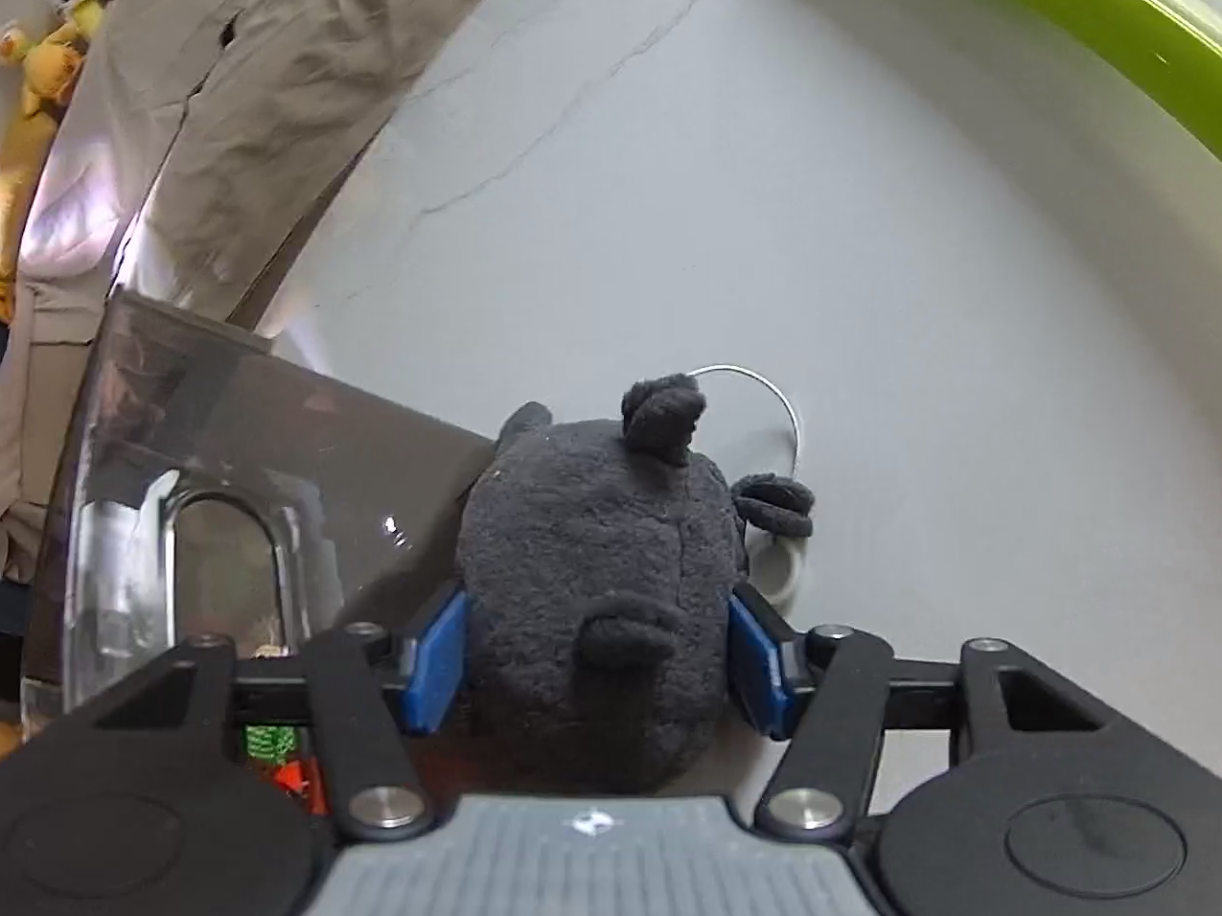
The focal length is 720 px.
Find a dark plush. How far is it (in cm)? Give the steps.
Location: (601, 537)
Edges: (517, 768), (699, 391)
Size in pixels = sqrt((699 - 517)^2 + (768 - 391)^2) = 419 px
True size ≈ 7.9 cm
Depth = focal length * true size / size in pixels = 720 * 7.9 / 419 = 13.6 cm
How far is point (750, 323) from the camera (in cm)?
19.7
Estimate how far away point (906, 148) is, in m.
0.17
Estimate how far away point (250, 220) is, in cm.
82.0
